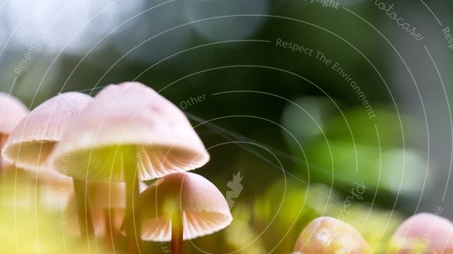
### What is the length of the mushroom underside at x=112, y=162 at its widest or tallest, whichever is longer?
1.9 cm

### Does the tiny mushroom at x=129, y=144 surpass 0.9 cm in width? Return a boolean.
True

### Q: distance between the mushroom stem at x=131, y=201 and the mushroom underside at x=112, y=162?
0.5 cm

